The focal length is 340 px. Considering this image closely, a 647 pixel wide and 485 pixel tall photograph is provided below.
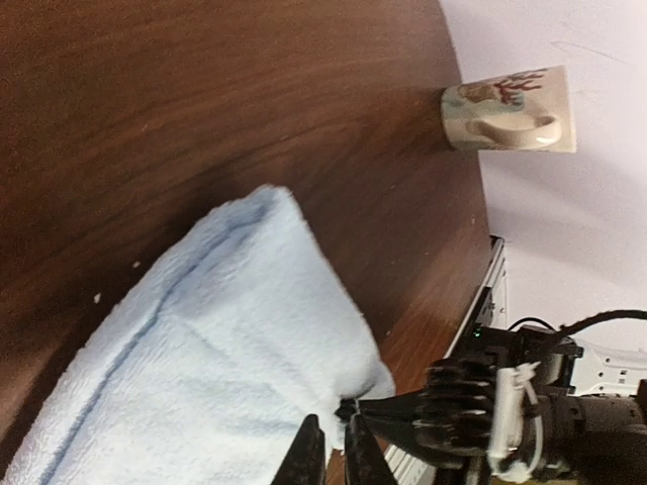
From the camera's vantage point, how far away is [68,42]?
88 mm

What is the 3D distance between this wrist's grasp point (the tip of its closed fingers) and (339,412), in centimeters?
10.8

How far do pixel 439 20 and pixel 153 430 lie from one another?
1.507ft

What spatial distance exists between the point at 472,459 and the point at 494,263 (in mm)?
419

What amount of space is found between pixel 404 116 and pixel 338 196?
0.116 m

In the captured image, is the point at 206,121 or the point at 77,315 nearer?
the point at 77,315

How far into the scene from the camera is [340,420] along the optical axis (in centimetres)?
19.4

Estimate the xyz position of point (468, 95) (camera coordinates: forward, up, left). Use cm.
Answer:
(30.7, 16.2, -14.1)

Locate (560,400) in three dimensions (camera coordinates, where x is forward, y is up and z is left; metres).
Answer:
(0.164, -0.091, -0.141)

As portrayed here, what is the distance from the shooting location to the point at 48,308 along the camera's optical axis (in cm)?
9.5

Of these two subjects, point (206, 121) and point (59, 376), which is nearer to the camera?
point (59, 376)

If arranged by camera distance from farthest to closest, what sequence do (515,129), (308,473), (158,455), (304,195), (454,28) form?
1. (454,28)
2. (515,129)
3. (304,195)
4. (158,455)
5. (308,473)

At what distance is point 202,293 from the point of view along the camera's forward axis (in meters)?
0.125

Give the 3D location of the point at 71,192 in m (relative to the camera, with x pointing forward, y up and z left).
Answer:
(0.100, 0.022, 0.097)

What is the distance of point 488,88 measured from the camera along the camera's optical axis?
0.291 meters

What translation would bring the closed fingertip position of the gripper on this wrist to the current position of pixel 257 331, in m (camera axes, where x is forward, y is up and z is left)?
(0.047, 0.019, 0.033)

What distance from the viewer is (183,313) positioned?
0.400 ft

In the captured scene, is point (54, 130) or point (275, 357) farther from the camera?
point (275, 357)

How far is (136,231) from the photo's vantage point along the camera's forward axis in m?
0.123

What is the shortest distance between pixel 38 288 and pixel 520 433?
23.6cm

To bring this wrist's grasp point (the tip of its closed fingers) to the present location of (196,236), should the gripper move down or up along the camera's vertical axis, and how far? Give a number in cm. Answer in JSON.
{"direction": "up", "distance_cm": 5.9}

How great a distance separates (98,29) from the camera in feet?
0.314

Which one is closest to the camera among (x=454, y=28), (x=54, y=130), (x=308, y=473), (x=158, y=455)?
(x=308, y=473)

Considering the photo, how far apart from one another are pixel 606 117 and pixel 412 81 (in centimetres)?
30.9

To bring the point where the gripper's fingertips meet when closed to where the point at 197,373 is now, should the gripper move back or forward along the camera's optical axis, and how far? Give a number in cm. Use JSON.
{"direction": "forward", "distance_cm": 3.7}

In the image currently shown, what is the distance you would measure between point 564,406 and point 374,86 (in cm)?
25.7

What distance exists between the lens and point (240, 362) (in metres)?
0.142
